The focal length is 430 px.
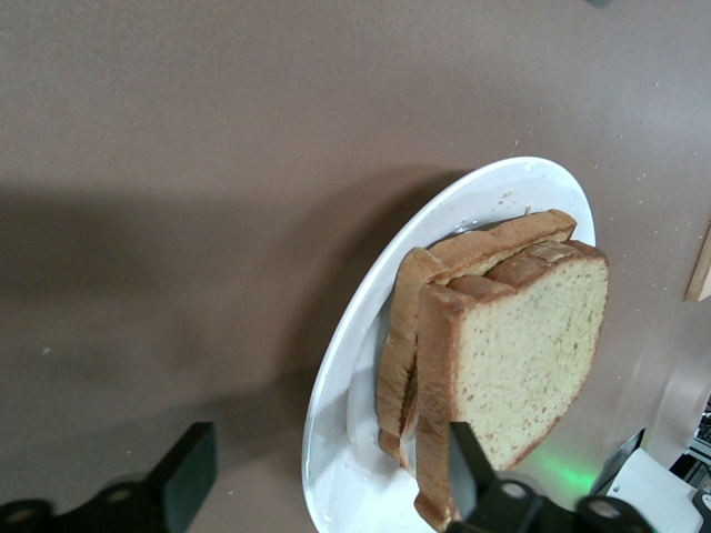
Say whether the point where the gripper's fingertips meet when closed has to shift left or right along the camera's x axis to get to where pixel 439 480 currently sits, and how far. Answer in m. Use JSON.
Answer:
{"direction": "right", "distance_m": 0.044}

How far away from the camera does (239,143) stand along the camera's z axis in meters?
0.141

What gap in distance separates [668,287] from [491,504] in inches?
21.43

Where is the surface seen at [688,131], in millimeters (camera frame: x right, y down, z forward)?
(308, -131, 399)

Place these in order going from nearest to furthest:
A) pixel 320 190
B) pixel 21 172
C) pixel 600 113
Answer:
pixel 21 172
pixel 320 190
pixel 600 113

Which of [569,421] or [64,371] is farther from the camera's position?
[569,421]

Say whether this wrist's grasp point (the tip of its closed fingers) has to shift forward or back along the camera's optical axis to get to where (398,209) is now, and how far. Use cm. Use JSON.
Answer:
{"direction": "forward", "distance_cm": 3.1}

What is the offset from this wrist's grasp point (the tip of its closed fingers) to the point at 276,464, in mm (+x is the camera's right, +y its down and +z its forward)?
(-27, 26, 31)

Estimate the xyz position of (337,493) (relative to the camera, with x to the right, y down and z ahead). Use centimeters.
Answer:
(-1.0, 10.2, 19.7)

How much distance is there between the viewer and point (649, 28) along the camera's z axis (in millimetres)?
291

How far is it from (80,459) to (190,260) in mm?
74

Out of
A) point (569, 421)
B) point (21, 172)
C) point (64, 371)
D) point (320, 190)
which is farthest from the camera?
point (569, 421)

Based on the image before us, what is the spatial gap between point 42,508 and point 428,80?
19.1 cm

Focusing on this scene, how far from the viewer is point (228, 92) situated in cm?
13.4

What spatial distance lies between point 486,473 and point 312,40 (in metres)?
0.146

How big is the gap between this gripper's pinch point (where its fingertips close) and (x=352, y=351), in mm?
32

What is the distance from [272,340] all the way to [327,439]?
4.6cm

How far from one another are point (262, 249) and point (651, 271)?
46.2 cm

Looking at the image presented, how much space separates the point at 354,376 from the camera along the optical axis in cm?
18.5

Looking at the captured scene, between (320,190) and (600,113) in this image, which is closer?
(320,190)

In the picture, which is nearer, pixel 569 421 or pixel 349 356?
pixel 349 356

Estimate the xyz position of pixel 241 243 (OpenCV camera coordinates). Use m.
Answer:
(-0.041, -0.010, 0.152)

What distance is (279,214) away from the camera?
0.518 ft

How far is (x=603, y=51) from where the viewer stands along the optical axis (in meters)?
0.264

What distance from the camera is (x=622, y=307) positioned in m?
0.434

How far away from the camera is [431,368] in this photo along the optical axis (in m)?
0.163

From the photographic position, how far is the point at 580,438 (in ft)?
1.592
